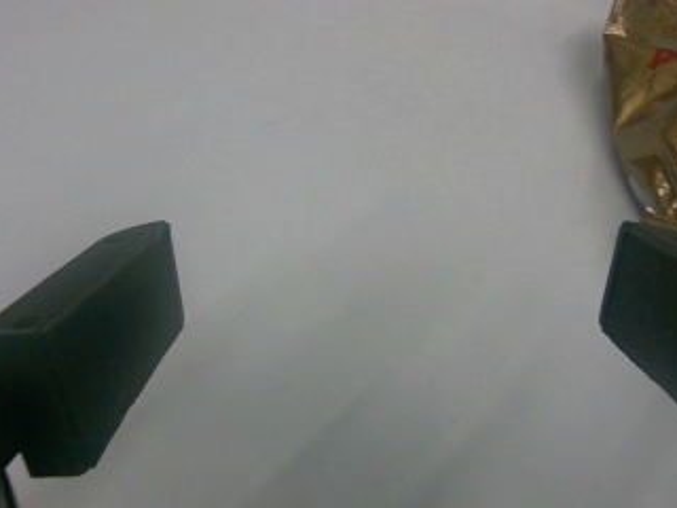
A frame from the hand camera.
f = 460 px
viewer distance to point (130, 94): 23.9 cm.
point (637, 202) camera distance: 17.7 cm.
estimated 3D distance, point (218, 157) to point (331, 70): 8.2 cm.
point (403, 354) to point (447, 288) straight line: 3.0 cm.
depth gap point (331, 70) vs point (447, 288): 8.3 cm.
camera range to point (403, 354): 14.5 cm.
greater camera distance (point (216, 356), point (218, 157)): Point (218, 157).
